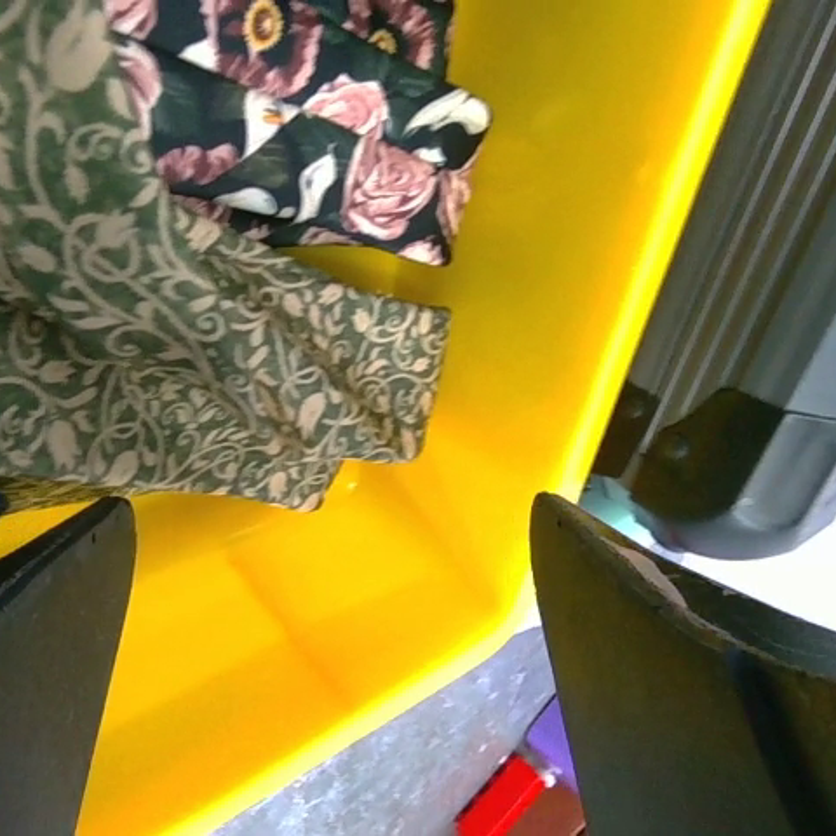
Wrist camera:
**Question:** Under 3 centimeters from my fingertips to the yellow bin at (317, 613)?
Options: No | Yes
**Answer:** No

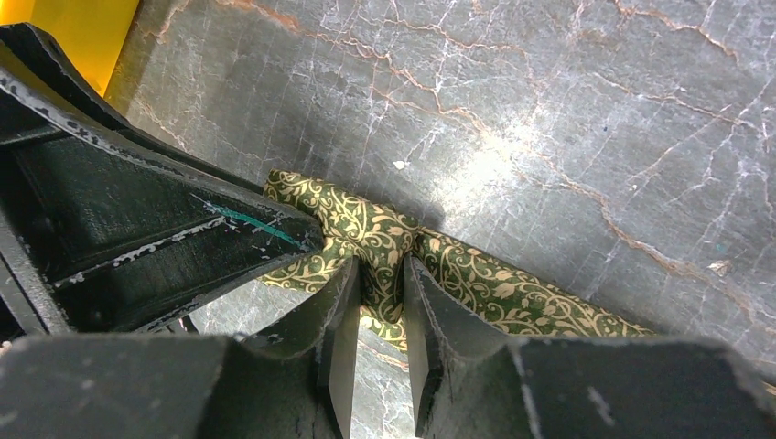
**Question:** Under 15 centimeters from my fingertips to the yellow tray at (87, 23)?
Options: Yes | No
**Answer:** No

